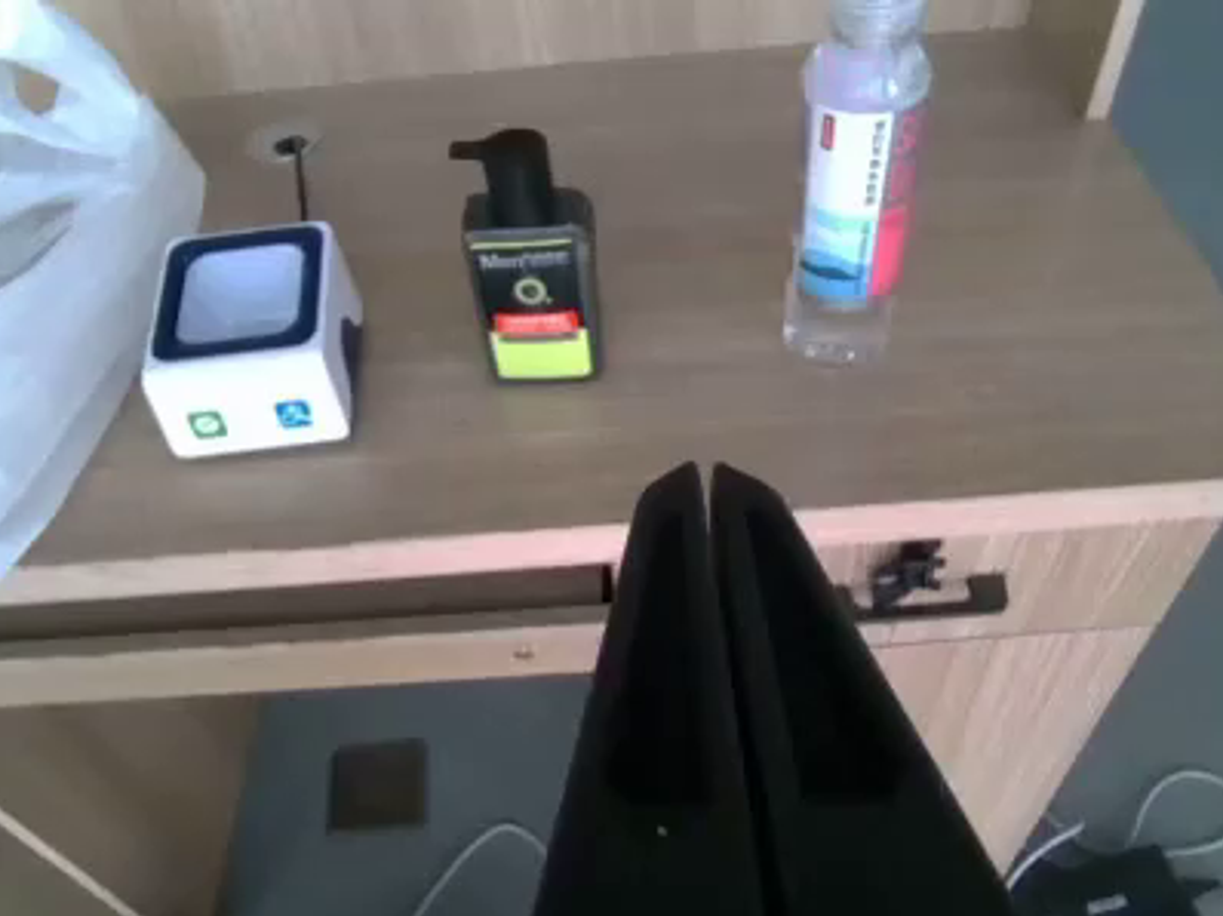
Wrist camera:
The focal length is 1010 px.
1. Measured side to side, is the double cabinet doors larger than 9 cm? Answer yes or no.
I can't spot any double cabinet doors.
2. The dark pump bottle width, in cm? A rough figure will do. Use a full sentence.
Width-wise, the dark pump bottle comes in at 6 cm.
